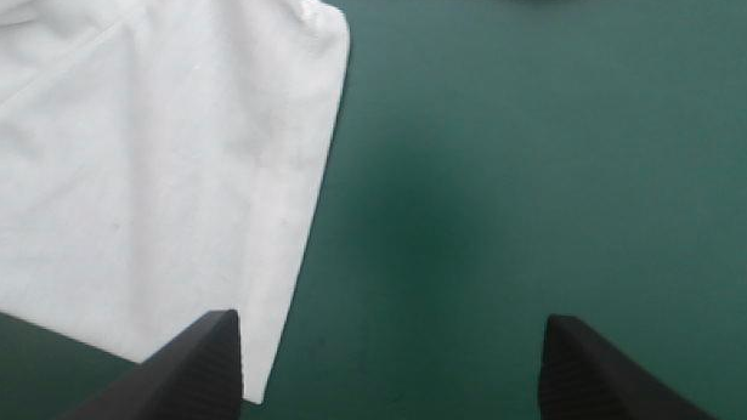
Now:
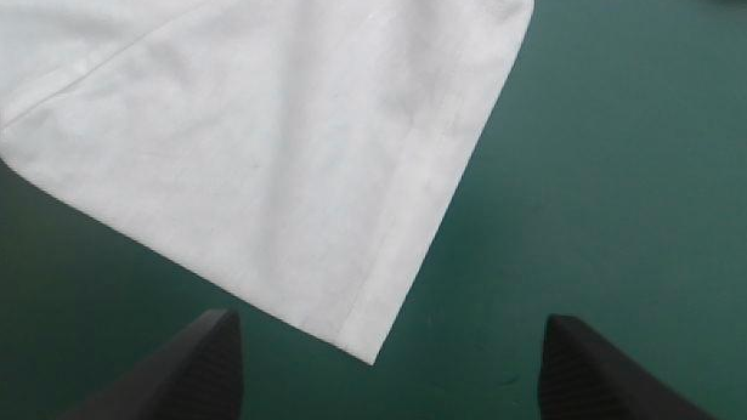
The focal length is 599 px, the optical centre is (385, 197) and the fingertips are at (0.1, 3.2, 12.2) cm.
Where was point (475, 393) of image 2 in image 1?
[365, 416]
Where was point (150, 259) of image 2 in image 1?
[34, 333]
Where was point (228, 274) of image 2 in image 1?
[107, 336]
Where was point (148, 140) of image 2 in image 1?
[9, 216]
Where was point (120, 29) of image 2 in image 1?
out of view
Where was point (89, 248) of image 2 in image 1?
out of view
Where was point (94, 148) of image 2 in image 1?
out of view
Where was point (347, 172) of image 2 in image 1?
[205, 219]
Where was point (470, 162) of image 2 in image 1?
[321, 192]
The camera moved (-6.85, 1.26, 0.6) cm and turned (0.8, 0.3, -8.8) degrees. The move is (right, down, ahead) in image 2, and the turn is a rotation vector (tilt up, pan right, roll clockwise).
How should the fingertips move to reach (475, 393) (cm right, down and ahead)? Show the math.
In image 1: (365, 416)
Lens distortion: small
Without the rotation = (365, 416) rotated by (-0.8, -0.3, 8.8) degrees = (328, 420)
Shift in x = 328 - 475 = -147 px
Pixels from centre = 328 - 385 = -57 px
Depth = (focal length * move right - pixels from centre * move ahead) / shift = (599 * (-6.85) - (-57) * 0.6) / (-147) = (-4103.15 - (-34.2)) / (-147) = -4068.95 / (-147) = 27.7 cm
Right of the camera = (x - centre x) * depth / focal length = (475 - 385) * 27.7 / 599 = 4.2 cm
Down from the camera = (y - centre y) * depth / focal length = (393 - 197) * 27.7 / 599 = 9.1 cm
From the fingertips = (right, down, depth) - fingertips = (4.2, 9.1, 27.7) - (0.1, 3.2, 12.2) = (4.1, 5.9, 15.5) cm
Would closing now pinch that exact spot? no
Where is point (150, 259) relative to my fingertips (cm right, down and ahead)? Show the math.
In image 1: (34, 333)
Lens distortion: small
Without the rotation = (34, 333) rotated by (-0.8, -0.3, 8.8) degrees = (11, 286)
Shift in x = 11 - 150 = -139 px
Pixels from centre = 11 - 385 = -374 px
Depth = (focal length * move right - pixels from centre * move ahead) / shift = (599 * (-6.85) - (-374) * 0.6) / (-139) = (-4103.15 - (-224.4)) / (-139) = -3878.75 / (-139) = 27.9 cm
Right of the camera = (x - centre x) * depth / focal length = (150 - 385) * 27.9 / 599 = -10.9 cm
Down from the camera = (y - centre y) * depth / focal length = (259 - 197) * 27.9 / 599 = 2.9 cm
From the fingertips = (right, down, depth) - fingertips = (-10.9, 2.9, 27.9) - (0.1, 3.2, 12.2) = (-11.0, -0.3, 15.7) cm
Would closing now pinch that exact spot? no
